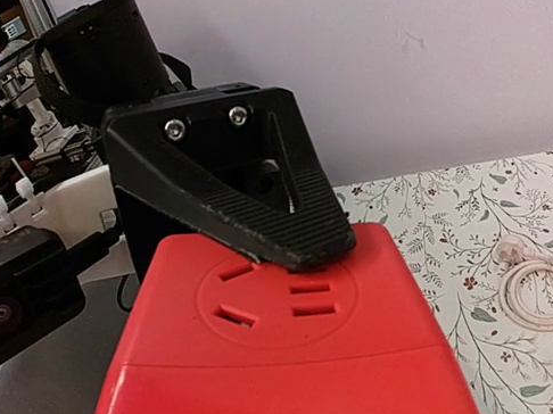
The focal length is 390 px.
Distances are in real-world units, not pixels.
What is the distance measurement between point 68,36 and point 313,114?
50.1 centimetres

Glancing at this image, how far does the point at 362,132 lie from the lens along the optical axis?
0.637 metres

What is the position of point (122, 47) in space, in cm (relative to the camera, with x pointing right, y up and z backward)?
(-7.8, 7.9, -17.2)

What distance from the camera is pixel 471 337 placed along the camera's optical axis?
15.09 inches

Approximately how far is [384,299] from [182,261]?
4.2cm

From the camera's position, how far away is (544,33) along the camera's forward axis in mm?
469

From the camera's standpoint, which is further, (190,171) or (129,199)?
(129,199)

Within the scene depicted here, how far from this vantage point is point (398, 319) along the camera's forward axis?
62mm

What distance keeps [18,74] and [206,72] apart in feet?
1.536

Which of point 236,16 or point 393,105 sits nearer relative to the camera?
point 236,16

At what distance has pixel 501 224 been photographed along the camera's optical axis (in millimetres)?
482

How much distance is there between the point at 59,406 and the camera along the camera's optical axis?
1.487 feet

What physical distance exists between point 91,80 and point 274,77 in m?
0.450

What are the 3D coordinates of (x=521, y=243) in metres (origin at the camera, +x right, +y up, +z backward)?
(0.305, -0.050, -0.417)

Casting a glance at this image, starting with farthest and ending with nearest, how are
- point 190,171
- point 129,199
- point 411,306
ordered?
point 129,199
point 190,171
point 411,306

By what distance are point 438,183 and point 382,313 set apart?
0.571 m

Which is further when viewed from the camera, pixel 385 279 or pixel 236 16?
pixel 236 16

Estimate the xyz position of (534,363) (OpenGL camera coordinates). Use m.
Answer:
(0.274, -0.172, -0.330)

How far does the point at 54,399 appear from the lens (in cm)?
46.5

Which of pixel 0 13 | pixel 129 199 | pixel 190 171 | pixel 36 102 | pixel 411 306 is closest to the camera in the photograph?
pixel 411 306

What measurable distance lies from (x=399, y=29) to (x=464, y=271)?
1.171 feet

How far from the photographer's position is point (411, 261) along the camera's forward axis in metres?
0.490

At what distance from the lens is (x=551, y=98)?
53.8cm
